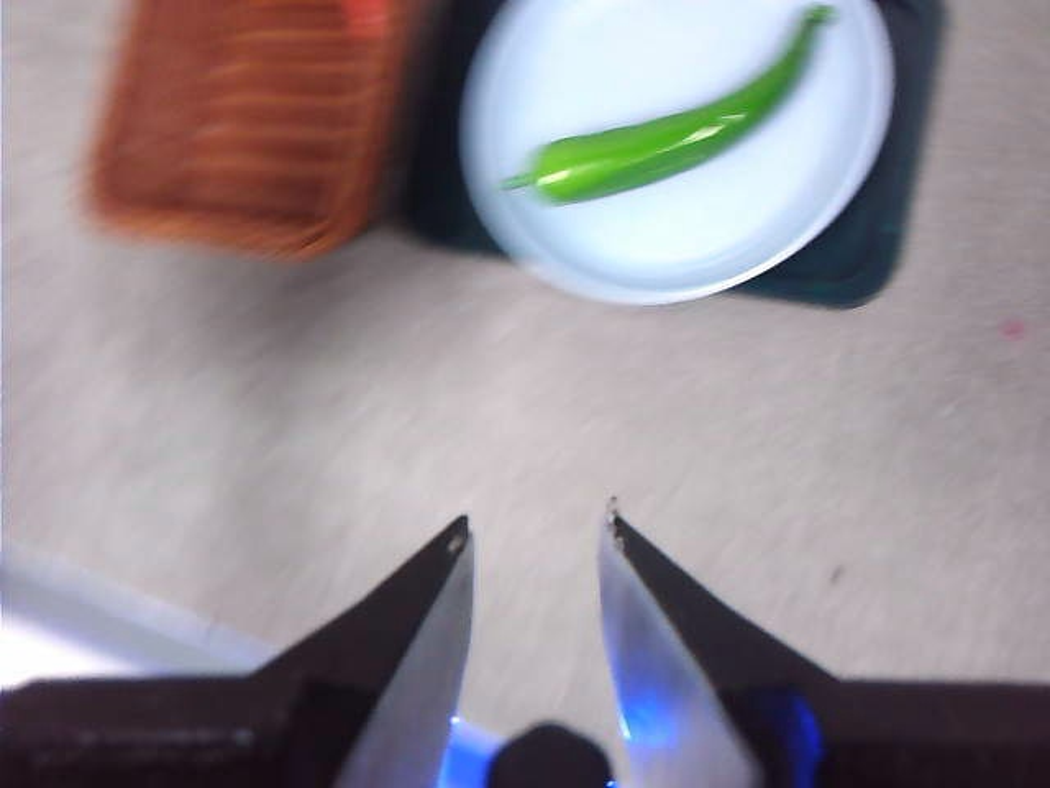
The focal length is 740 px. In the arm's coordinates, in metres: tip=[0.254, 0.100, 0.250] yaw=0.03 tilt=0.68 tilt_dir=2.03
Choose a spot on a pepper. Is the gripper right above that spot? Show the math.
Pepper: at (617, 160)
Going straight down, the gripper lands at: (692, 561)
Gap right in the image ≈ -0.024 m
Gap up in the image ≈ 0.194 m
Image right, in the arm's axes = (cos(yaw), sin(yaw)) = (cos(0.03), sin(0.03)) = (1.000, 0.030)
Image up, in the arm's axes = (-sin(yaw), cos(yaw)) = (-0.030, 1.000)
Move = gap right · image right + gap up · image up = -0.024 · (1.000, 0.030) + 0.194 · (-0.030, 1.000) = (-0.030, 0.193) m
Target = tip + move = (0.254, 0.100) + (-0.030, 0.193) = (0.224, 0.293) m
Length of the move = √((-0.030)² + 0.193²) = 0.195 m
Lined up (within 0.02 m)? 0.195 ≥ 0.02, so no
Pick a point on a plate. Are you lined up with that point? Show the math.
Plate: at (560, 69)
Going straight down, the gripper lands at: (692, 561)
Gap right in the image ≈ -0.059 m
Gap up in the image ≈ 0.267 m
Image right, in the arm's axes = (cos(yaw), sin(yaw)) = (cos(0.03), sin(0.03)) = (1.000, 0.030)
Image up, in the arm's axes = (-sin(yaw), cos(yaw)) = (-0.030, 1.000)
Move = gap right · image right + gap up · image up = -0.059 · (1.000, 0.030) + 0.267 · (-0.030, 1.000) = (-0.067, 0.265) m
Target = tip + move = (0.254, 0.100) + (-0.067, 0.265) = (0.187, 0.365) m
Length of the move = √((-0.067)² + 0.265²) = 0.273 m
Lined up (within 0.02 m)? 0.273 ≥ 0.02, so no
